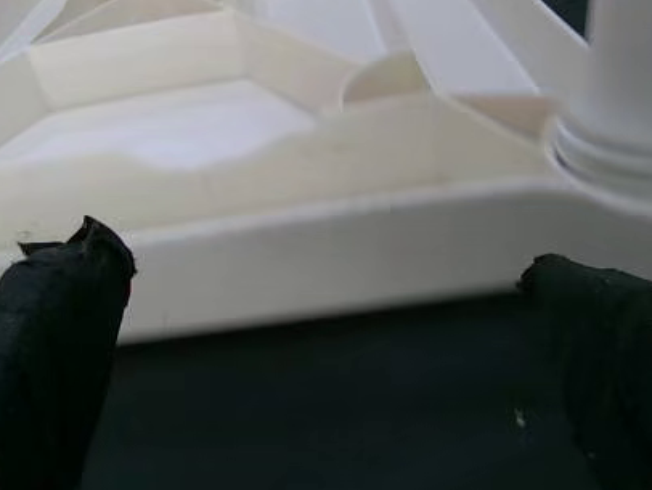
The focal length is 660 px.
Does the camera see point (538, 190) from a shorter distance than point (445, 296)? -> Yes.
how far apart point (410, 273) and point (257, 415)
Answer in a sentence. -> The segment joining point (410, 273) and point (257, 415) has a length of 4.5 cm.
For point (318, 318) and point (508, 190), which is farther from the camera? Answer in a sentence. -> Between point (508, 190) and point (318, 318), the one that lies farther from the camera is point (318, 318).
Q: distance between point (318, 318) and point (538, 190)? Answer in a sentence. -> Measured in 3D, the distance from point (318, 318) to point (538, 190) is 5.9 cm.
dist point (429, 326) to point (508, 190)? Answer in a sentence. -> The distance separating point (429, 326) and point (508, 190) is roughly 3.7 cm.
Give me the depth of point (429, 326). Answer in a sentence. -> The depth of point (429, 326) is 15.2 cm.
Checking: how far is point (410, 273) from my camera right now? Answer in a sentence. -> By my estimate, point (410, 273) is 15.0 cm from the camera.
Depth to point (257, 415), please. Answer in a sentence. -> The depth at point (257, 415) is 14.0 cm.
